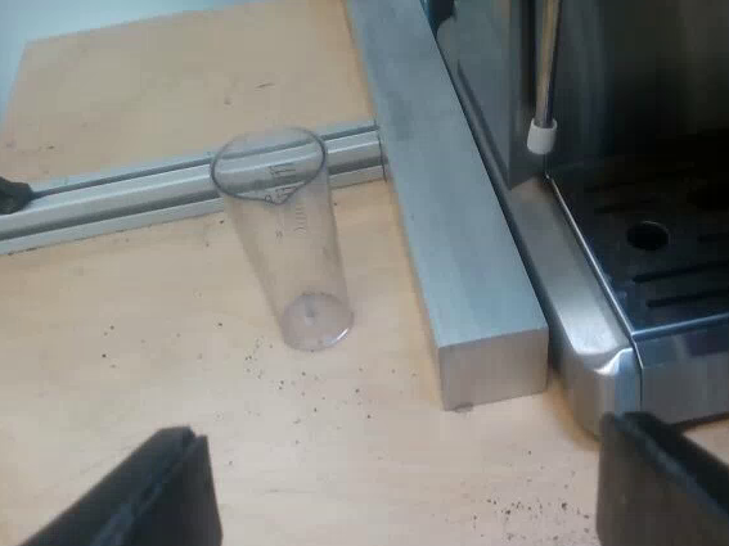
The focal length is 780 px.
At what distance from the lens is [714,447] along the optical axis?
349 millimetres

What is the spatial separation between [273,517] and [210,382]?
3.53 inches

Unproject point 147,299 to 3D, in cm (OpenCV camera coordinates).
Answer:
(-12.8, 1.6, 46.2)

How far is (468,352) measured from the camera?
1.135 ft

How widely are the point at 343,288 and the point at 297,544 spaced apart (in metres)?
0.132

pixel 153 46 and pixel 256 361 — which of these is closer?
pixel 256 361

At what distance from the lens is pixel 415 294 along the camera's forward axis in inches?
16.37

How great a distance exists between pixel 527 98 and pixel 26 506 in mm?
308

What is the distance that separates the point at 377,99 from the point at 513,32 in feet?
0.474

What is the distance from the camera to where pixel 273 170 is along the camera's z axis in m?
0.372

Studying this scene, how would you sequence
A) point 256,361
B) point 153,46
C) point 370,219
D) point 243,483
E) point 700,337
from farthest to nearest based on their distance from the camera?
1. point 153,46
2. point 370,219
3. point 256,361
4. point 243,483
5. point 700,337

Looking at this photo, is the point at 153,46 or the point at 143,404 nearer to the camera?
the point at 143,404

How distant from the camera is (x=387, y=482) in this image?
1.171 ft

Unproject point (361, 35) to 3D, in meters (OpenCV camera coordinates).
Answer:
(-0.002, -0.162, 0.540)

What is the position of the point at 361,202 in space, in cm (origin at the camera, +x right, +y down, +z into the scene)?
(-0.2, -4.5, 49.9)

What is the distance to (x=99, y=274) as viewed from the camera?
1.584ft

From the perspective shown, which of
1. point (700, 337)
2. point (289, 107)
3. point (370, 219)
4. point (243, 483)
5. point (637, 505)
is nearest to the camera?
point (637, 505)

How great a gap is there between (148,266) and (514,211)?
227 mm

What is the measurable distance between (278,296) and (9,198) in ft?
0.712

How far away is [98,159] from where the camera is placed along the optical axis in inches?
22.37

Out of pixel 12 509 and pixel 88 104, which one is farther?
pixel 88 104

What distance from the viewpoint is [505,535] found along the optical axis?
1.088 ft

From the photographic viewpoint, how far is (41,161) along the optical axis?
0.575 metres
